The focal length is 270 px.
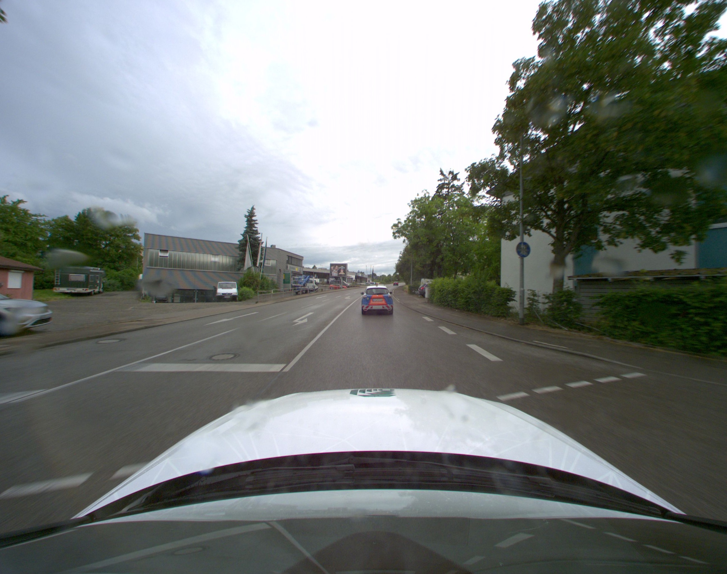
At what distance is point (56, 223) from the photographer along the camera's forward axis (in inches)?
1689

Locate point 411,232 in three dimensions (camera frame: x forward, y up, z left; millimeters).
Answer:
(37765, 7281, -6022)

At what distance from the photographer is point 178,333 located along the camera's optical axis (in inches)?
357

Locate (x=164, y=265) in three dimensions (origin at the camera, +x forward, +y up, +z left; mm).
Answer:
(36059, 2560, 27105)

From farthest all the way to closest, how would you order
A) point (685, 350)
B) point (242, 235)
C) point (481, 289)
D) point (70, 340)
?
point (242, 235) → point (481, 289) → point (70, 340) → point (685, 350)

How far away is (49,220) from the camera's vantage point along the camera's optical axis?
141ft

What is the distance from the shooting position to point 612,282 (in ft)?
30.8

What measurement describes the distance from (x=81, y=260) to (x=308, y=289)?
37.7 metres

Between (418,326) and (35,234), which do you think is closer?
(418,326)

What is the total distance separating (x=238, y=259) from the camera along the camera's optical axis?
37.0 m

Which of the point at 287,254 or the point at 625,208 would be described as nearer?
the point at 625,208

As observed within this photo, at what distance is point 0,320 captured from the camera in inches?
325

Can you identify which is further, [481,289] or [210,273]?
[210,273]

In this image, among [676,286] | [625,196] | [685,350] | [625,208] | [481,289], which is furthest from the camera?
[481,289]

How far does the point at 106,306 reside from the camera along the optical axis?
60.2 ft

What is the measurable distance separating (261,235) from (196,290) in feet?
43.0

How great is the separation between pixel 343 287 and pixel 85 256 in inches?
1649

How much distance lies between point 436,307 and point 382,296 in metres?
5.41

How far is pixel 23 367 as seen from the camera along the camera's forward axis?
17.4 feet

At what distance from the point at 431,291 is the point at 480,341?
14.5 m

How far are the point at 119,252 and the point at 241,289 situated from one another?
1340 inches

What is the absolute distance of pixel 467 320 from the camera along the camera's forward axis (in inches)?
435

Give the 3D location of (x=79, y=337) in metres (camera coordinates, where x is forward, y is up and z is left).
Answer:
(8.00, -1.50, 8.49)
